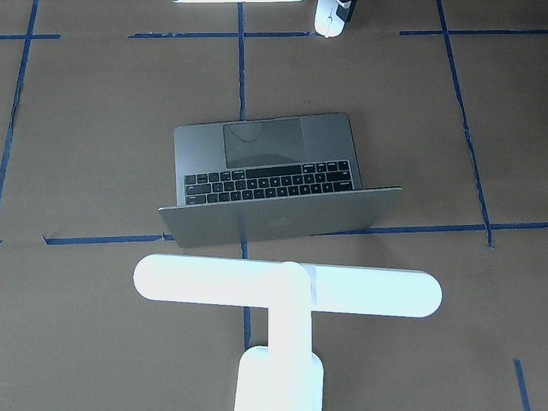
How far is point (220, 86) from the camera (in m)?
0.95
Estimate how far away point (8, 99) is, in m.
0.92
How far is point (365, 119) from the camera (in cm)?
93.1
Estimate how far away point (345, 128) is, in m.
0.92
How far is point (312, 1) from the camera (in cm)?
102.9
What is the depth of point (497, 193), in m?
0.89
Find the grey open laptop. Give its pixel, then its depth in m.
(217, 191), 0.852 m
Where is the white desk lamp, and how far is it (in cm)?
(278, 392), 42.2 cm
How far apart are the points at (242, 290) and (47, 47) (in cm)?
72.3
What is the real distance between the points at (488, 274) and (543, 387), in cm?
17.4
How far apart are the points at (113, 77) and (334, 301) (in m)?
0.66
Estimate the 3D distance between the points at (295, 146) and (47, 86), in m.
0.46
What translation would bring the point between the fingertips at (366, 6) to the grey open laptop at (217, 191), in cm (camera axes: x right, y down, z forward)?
-22.0, 25.6, 14.7
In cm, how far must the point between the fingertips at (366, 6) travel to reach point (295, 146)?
27.6
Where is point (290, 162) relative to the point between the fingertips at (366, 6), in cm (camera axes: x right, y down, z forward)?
-10.1, 20.8, 17.7
